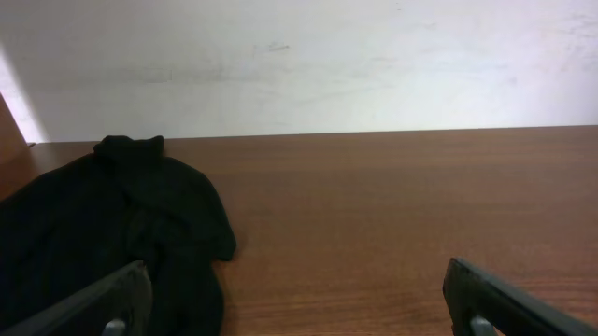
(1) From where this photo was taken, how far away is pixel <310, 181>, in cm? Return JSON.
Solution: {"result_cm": 47}
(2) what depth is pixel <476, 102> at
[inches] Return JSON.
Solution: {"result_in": 24}
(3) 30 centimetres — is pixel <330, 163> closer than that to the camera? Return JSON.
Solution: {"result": false}
